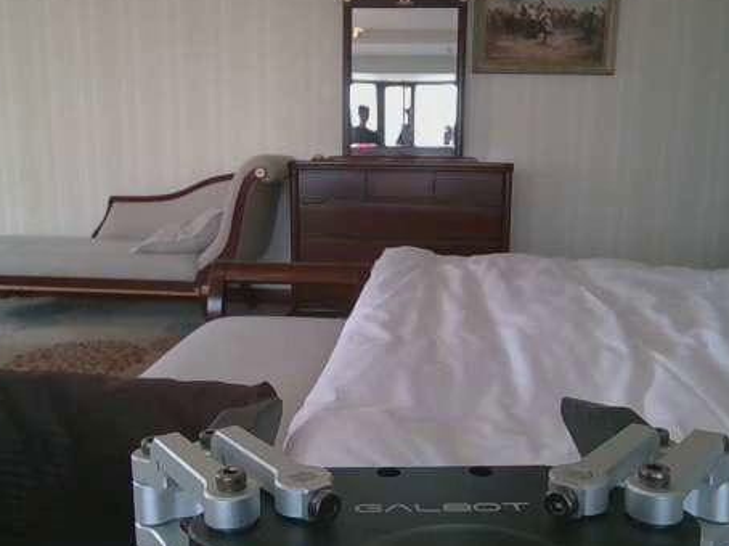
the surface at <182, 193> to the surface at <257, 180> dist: 0.75 m
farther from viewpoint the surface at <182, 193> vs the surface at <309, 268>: the surface at <182, 193>
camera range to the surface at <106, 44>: 3.52 m
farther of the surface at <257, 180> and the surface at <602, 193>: the surface at <602, 193>
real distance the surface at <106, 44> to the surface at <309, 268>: 2.48 m
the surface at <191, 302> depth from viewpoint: 3.31 m
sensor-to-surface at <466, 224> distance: 3.14 m
